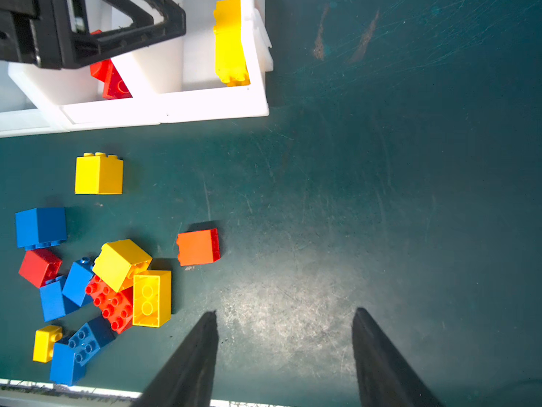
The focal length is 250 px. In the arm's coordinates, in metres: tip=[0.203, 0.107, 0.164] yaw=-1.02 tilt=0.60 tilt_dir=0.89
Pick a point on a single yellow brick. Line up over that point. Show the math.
Single yellow brick: pixel (99, 173)
Spot straight below the gripper: (311, 255)
Offset right in the image ≈ -0.228 m
Offset up in the image ≈ 0.079 m
Image right, in the arm's axes = (cos(yaw), sin(yaw)) = (cos(-1.02), sin(-1.02)) = (0.523, -0.852)
Image up, in the arm's axes = (-sin(yaw), cos(yaw)) = (0.852, 0.523)
Move = offset right · image right + offset up · image up = -0.228 · (0.523, -0.852) + 0.079 · (0.852, 0.523) = (-0.052, 0.236) m
Goal = tip + move = (0.203, 0.107) + (-0.052, 0.236) = (0.151, 0.343) m
Distance to move = √((-0.052)² + 0.236²) = 0.242 m
Lined up before the move (within 0.02 m)? 0.242 ≥ 0.02, so no
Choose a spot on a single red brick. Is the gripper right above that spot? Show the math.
Single red brick: pixel (196, 247)
Spot straight below the gripper: (311, 255)
Offset right in the image ≈ -0.117 m
Offset up in the image ≈ 0.006 m
Image right, in the arm's axes = (cos(yaw), sin(yaw)) = (cos(-1.02), sin(-1.02)) = (0.523, -0.852)
Image up, in the arm's axes = (-sin(yaw), cos(yaw)) = (0.852, 0.523)
Move = offset right · image right + offset up · image up = -0.117 · (0.523, -0.852) + 0.006 · (0.852, 0.523) = (-0.056, 0.103) m
Goal = tip + move = (0.203, 0.107) + (-0.056, 0.103) = (0.147, 0.210) m
Distance to move = √((-0.056)² + 0.103²) = 0.117 m
Lined up (within 0.02 m)? 0.117 ≥ 0.02, so no
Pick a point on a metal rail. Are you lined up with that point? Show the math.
Metal rail: pixel (40, 393)
Spot straight below the gripper: (311, 255)
Offset right in the image ≈ -0.331 m
Offset up in the image ≈ -0.165 m
Image right, in the arm's axes = (cos(yaw), sin(yaw)) = (cos(-1.02), sin(-1.02)) = (0.523, -0.852)
Image up, in the arm's axes = (-sin(yaw), cos(yaw)) = (0.852, 0.523)
Move = offset right · image right + offset up · image up = -0.331 · (0.523, -0.852) + (-0.165) · (0.852, 0.523) = (-0.314, 0.196) m
Goal = tip + move = (0.203, 0.107) + (-0.314, 0.196) = (-0.111, 0.303) m
Distance to move = √((-0.314)² + 0.196²) = 0.370 m
Lined up (within 0.02 m)? 0.370 ≥ 0.02, so no
